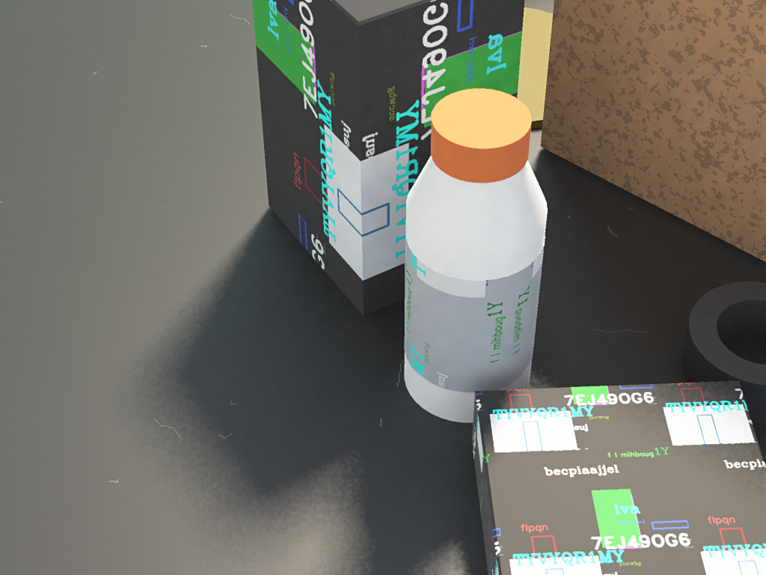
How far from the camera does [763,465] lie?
1.388 feet

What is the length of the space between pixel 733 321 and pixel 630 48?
0.111m

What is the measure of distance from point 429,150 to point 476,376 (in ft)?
0.265

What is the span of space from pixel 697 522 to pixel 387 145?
0.159 meters

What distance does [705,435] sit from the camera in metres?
0.432

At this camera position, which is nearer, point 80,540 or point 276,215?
point 80,540

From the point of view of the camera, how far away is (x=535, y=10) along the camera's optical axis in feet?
2.146

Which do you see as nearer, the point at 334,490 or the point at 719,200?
the point at 334,490

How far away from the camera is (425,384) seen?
46.7 centimetres

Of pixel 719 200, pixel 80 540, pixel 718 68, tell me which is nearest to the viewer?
pixel 80 540

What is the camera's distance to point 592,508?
41.1cm

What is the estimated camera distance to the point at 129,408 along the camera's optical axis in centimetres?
47.7

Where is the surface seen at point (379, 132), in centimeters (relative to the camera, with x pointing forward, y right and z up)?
(45.5, -0.1, 5.2)

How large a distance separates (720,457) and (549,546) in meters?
0.066

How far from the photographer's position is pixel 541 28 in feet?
2.109

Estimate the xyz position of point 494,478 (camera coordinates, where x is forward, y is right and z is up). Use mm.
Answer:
(420, 34, -59)

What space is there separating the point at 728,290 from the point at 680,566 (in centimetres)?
13.0

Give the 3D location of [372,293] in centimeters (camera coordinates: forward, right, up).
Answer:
(50.3, -0.4, -0.2)

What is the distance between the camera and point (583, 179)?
568mm

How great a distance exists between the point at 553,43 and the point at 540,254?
14.1 cm

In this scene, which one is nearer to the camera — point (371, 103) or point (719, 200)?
point (371, 103)

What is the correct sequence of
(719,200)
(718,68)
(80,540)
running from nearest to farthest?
(80,540), (718,68), (719,200)

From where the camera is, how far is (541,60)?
2.046 feet
